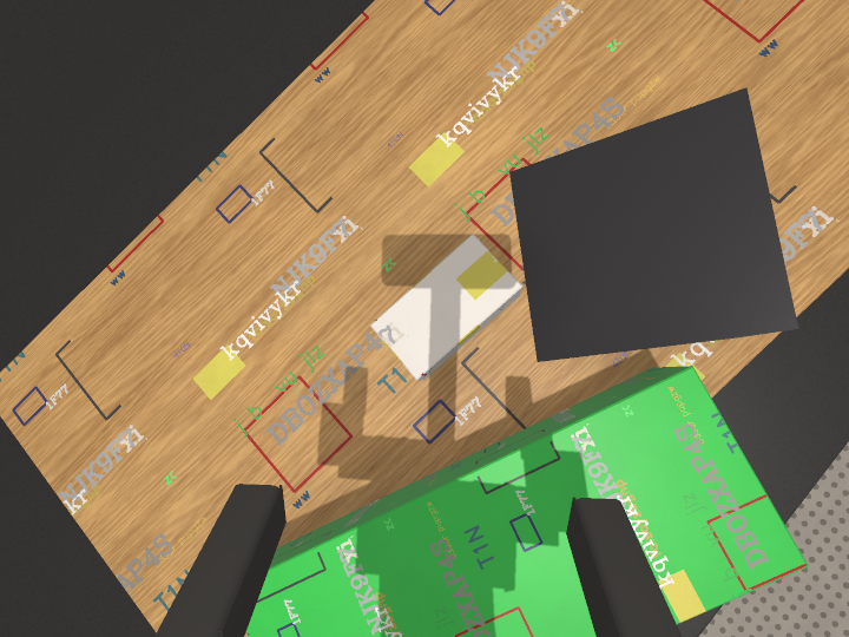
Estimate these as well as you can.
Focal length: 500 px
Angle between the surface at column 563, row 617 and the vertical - 90 degrees
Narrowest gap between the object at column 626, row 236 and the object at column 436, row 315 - 0.5 centimeters
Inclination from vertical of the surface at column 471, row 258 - 90 degrees
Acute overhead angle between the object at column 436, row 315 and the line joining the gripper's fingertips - 43 degrees
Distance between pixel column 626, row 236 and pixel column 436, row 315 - 11.5 centimeters
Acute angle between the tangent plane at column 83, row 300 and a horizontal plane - 2 degrees
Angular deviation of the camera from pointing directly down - 10 degrees
